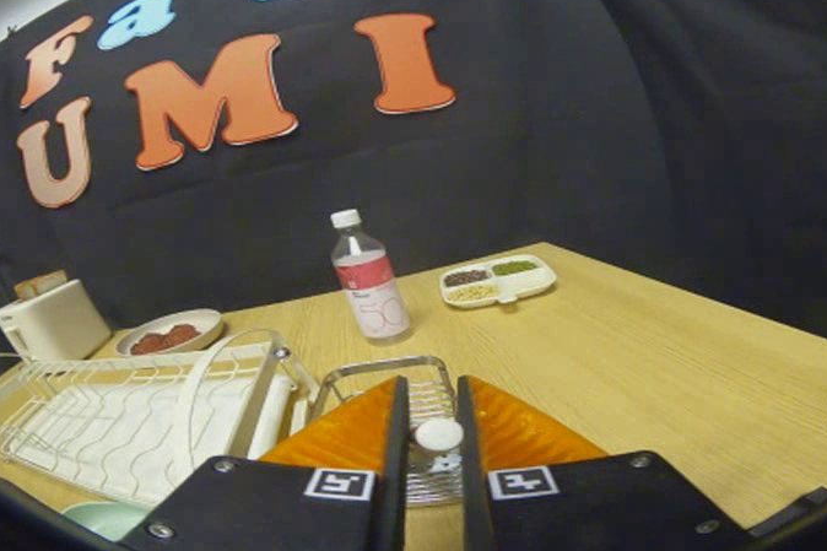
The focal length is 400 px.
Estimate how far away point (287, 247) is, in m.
0.69
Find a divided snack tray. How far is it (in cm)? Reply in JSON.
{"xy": [493, 287], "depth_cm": 53.7}
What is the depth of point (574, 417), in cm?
27.0
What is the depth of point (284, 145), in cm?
65.6
